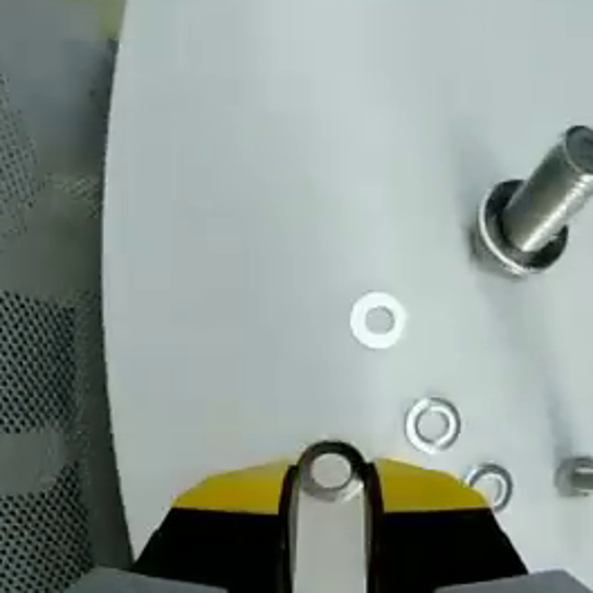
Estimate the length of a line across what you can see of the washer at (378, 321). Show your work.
Real size ≈ 2.0 cm
Endpoints: (378, 293), (378, 349)
Size in pixels = 349 − 293 = 56 px
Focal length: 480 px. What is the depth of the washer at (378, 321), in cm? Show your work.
Depth = focal length × real size / size in pixels = 480 × 2.0 / 56 = 17.1 cm
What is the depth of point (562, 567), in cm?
13.0
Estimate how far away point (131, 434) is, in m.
0.16
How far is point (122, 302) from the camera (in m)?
0.17
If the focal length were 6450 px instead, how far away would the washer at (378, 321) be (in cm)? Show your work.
Depth = focal length × real size / size in pixels = 6450 × 2.0 / 56 = 230.4 cm
